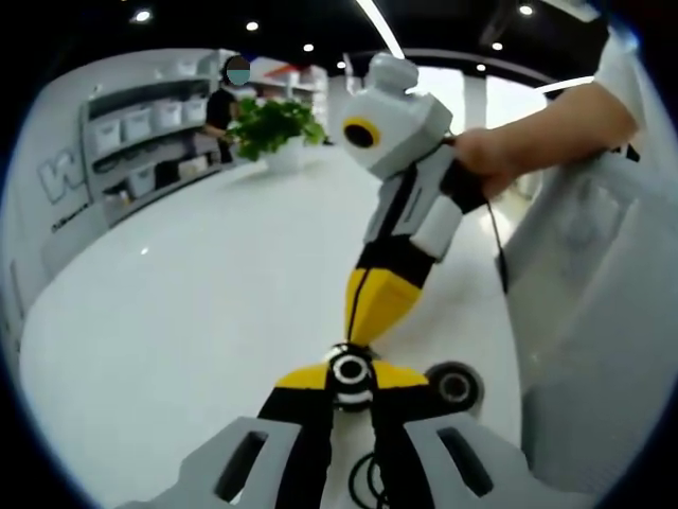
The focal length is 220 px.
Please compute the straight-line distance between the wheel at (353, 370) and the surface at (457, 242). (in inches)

9.1 in

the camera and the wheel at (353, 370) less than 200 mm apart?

yep

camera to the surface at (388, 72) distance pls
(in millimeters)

106 mm

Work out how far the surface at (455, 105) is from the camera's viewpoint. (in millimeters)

3442 mm

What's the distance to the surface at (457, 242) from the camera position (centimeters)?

27.6 cm

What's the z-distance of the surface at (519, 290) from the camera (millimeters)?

182 mm

